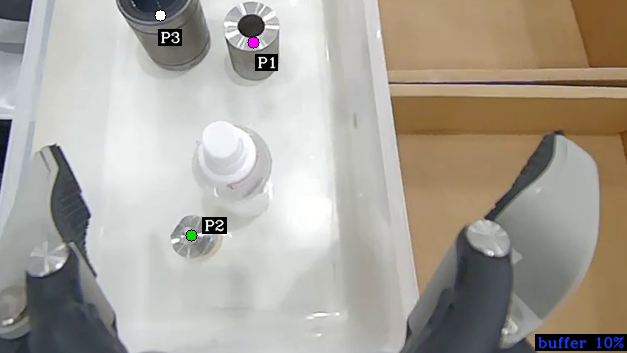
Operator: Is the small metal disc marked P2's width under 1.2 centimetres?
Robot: no
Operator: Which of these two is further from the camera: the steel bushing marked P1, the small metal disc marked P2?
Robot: the steel bushing
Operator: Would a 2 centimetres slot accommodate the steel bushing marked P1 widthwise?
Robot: no
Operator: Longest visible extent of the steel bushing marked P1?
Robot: approx. 6 centimetres
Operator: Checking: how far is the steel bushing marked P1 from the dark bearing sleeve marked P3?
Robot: approx. 6 centimetres
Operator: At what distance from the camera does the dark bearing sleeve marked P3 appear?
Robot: approx. 25 centimetres
